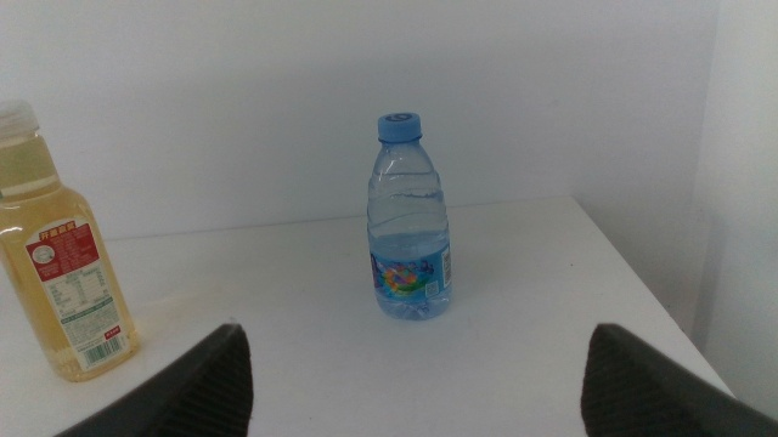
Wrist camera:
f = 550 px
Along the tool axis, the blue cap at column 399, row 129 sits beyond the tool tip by 28.9 centimetres.
